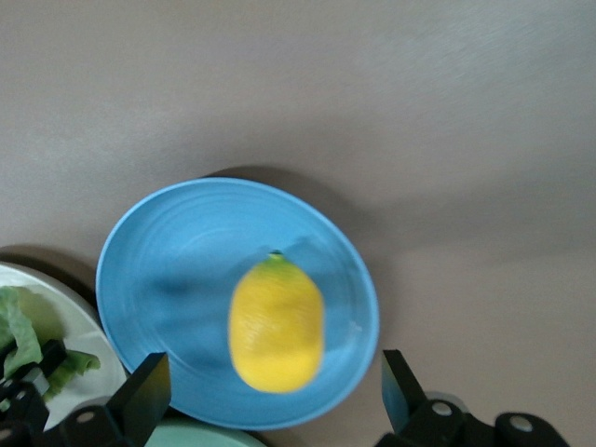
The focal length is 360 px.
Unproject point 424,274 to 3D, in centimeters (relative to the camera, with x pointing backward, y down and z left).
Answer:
(-25.7, 3.5, -8.8)

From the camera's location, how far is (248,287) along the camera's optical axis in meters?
0.22

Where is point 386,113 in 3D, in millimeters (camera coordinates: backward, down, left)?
(-225, -70, -54)

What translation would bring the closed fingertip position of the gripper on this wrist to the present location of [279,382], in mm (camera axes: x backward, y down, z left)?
(-51, 35, 1)

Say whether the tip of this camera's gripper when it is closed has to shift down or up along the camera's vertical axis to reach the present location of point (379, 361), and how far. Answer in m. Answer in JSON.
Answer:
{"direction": "down", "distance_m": 0.049}

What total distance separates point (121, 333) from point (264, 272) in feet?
0.46

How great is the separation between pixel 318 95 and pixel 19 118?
8.57 inches

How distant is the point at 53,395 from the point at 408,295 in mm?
309

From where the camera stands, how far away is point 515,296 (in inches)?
9.98

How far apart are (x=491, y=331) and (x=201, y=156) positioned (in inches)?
9.65

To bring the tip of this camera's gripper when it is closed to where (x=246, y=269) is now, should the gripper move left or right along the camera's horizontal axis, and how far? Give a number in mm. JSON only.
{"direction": "left", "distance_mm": 29}

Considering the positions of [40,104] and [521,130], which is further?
[40,104]

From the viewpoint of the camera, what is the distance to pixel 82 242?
0.943 feet

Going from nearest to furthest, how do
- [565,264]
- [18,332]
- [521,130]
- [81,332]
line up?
[521,130] < [565,264] < [18,332] < [81,332]

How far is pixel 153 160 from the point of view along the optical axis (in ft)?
0.84

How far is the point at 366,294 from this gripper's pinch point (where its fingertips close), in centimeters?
9.8

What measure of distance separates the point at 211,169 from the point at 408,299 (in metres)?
0.17

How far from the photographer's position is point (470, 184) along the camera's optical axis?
0.23 m

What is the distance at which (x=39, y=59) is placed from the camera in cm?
24.3

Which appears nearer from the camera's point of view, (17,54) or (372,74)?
(372,74)

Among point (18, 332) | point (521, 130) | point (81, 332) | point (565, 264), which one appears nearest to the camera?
point (521, 130)

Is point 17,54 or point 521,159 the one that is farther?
point 17,54

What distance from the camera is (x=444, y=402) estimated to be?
0.350ft

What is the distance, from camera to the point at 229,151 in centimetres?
24.6

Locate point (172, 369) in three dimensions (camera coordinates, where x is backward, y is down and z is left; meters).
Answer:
(-0.300, 0.121, 0.107)

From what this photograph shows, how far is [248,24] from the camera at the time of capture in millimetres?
218
